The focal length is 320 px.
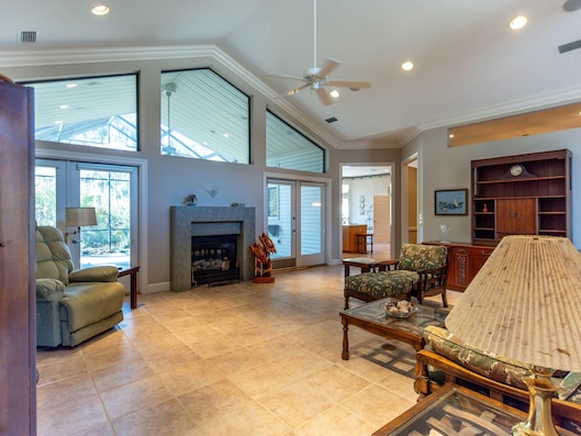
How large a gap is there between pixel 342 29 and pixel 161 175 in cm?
361

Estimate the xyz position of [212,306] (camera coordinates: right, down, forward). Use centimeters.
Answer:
(-110, 125, 447)

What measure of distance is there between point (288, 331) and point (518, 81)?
4.81m

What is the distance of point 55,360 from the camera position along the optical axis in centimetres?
284

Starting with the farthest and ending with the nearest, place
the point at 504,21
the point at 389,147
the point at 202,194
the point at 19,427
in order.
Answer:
1. the point at 389,147
2. the point at 202,194
3. the point at 504,21
4. the point at 19,427

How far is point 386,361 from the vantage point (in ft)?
9.19

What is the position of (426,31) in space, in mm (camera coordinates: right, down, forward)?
(1841, -2524, 4226)

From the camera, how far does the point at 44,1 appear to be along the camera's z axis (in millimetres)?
3110

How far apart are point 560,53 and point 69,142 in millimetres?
6769

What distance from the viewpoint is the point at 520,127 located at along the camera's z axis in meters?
5.37

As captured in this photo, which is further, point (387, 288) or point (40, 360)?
point (387, 288)

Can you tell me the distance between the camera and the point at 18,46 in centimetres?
386

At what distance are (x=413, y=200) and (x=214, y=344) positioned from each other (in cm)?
650

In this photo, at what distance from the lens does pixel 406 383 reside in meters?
2.44

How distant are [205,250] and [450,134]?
5110mm

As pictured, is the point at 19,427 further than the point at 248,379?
No

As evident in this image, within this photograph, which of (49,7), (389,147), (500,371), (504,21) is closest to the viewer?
(500,371)

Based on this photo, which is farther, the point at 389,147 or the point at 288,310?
the point at 389,147

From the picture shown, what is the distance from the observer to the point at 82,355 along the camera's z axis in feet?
9.66

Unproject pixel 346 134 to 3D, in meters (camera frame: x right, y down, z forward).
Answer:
(1.32, -1.96, 7.38)

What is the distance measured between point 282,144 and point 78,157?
4.01 m

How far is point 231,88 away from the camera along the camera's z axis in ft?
20.8

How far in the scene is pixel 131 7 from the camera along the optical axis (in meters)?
3.69
